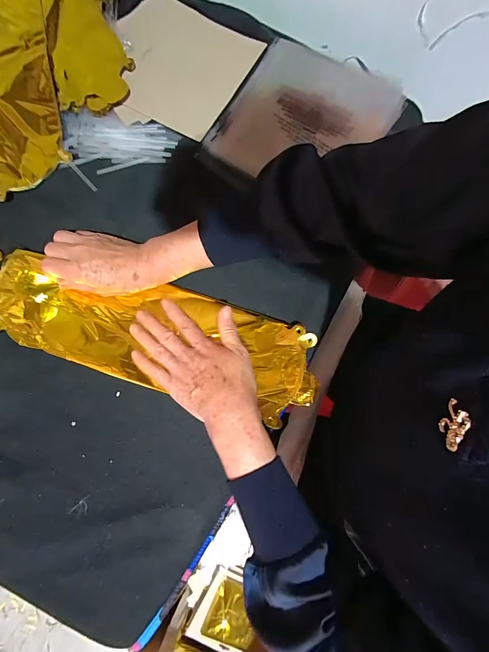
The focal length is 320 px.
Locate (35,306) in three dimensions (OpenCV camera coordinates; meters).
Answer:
(-0.273, -0.023, 0.392)

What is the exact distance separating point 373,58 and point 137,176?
1.681 ft

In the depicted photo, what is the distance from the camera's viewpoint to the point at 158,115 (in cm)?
54.8

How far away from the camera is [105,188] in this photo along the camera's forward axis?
46.0 centimetres

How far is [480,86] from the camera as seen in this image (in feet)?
2.083

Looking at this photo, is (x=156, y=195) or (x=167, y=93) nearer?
(x=156, y=195)

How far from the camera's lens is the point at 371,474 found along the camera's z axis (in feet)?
1.594

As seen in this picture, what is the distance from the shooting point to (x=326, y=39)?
0.640 metres

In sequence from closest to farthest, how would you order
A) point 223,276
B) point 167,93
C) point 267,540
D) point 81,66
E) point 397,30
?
point 267,540 < point 223,276 < point 81,66 < point 167,93 < point 397,30

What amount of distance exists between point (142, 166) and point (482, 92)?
60.9cm

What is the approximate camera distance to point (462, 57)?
61.2cm

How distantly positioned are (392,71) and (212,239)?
0.570 meters

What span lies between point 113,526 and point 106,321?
0.237m

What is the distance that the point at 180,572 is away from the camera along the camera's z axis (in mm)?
317

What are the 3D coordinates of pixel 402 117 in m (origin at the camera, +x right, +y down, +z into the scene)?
(0.212, -0.286, 0.497)

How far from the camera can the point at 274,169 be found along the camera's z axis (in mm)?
344

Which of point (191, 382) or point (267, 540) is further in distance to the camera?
point (191, 382)

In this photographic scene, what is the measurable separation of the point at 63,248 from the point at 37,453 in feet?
0.806

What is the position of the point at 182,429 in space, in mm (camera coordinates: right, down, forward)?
(-77, 124, 367)

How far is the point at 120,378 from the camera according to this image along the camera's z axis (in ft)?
1.241

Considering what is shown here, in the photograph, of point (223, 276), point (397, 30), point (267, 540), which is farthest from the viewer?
point (397, 30)

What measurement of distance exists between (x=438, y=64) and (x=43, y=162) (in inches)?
26.75

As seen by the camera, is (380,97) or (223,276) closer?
(223,276)
